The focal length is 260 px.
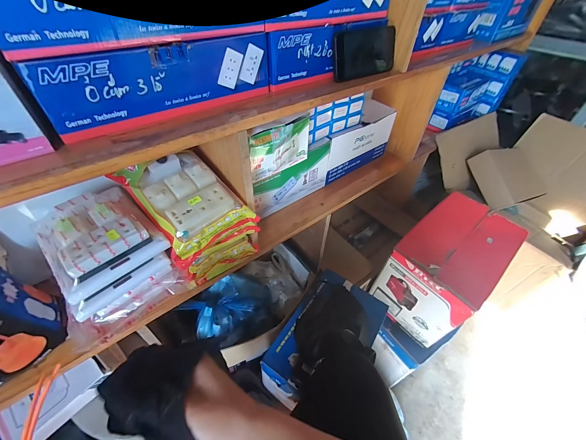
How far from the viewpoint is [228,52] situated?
35.5 centimetres

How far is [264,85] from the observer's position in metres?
0.423

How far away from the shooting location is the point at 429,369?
1.016m

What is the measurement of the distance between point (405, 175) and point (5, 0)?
1.039 meters

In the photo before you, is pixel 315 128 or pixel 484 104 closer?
pixel 315 128

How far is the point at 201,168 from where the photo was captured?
0.469 meters

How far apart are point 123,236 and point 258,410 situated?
28.4 cm

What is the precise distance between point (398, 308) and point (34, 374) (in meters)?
0.816

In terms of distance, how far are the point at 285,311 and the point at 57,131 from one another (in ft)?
2.218

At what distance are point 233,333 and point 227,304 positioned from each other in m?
0.078

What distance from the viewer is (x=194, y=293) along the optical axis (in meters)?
0.501

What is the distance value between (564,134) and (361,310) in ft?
3.385

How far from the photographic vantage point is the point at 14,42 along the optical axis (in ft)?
0.763

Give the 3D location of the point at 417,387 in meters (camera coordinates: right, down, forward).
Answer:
(0.467, 0.629, 0.968)

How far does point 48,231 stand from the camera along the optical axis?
0.388m

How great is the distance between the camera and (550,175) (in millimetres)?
1024

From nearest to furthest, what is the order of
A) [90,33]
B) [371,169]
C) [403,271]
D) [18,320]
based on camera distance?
[90,33] < [18,320] < [403,271] < [371,169]

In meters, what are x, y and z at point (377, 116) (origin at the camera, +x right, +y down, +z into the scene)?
(0.263, -0.324, 0.807)

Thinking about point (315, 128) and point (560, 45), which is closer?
point (315, 128)

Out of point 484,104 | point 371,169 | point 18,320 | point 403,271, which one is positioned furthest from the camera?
point 484,104

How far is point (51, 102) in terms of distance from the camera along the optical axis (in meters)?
0.276

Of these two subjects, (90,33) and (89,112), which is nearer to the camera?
(90,33)

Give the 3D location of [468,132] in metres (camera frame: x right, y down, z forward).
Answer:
(0.654, -0.326, 0.962)
